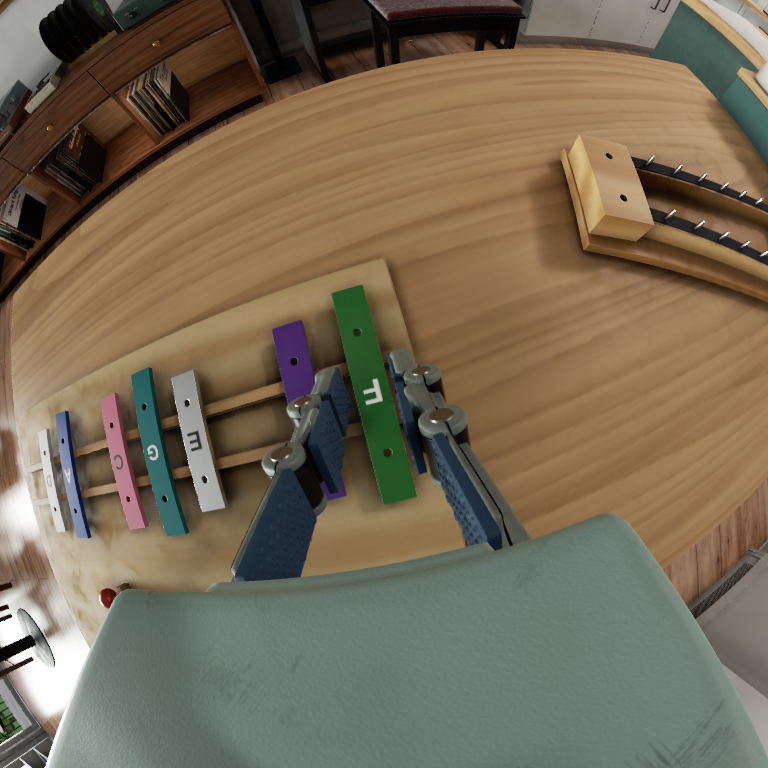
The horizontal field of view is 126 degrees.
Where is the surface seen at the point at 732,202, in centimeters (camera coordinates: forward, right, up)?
(19.7, 36.2, 18.8)

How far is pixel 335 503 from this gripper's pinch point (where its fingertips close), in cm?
10.1

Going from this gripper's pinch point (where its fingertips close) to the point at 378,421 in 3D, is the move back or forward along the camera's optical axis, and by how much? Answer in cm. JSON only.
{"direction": "forward", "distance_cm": 4.7}

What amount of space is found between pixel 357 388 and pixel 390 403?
0.075 ft

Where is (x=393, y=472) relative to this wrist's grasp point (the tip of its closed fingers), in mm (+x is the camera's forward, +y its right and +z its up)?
(43, 13, -49)

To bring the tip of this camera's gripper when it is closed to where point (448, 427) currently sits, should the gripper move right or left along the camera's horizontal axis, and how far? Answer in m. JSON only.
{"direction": "right", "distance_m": 0.027}

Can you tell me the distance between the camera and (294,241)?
0.262 m

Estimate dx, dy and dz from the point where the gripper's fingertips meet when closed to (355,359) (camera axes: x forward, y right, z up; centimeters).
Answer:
(5.2, -1.1, 2.2)

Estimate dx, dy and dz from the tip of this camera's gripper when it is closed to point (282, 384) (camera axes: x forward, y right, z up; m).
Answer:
(0.060, -0.061, 0.006)

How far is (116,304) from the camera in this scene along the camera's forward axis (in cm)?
27.5

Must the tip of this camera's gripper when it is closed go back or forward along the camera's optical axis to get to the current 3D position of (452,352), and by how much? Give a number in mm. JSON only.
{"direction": "forward", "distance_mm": 72}

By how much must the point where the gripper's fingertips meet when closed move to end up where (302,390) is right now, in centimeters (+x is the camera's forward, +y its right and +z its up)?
(5.3, -4.5, 0.2)

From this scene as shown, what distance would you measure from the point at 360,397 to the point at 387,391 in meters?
0.017

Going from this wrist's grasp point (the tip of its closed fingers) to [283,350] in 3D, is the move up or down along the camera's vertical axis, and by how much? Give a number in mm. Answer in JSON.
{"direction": "up", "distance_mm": 28}

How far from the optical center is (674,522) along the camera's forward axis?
0.211 meters

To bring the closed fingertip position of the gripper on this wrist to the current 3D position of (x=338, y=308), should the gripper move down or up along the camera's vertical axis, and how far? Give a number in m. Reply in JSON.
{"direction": "up", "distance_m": 0.056}

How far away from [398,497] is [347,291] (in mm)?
138

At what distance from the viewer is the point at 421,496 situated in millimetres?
227

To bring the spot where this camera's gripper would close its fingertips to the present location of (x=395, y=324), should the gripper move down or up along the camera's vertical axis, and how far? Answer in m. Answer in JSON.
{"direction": "up", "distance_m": 0.047}

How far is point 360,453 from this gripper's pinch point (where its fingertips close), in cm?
7.5
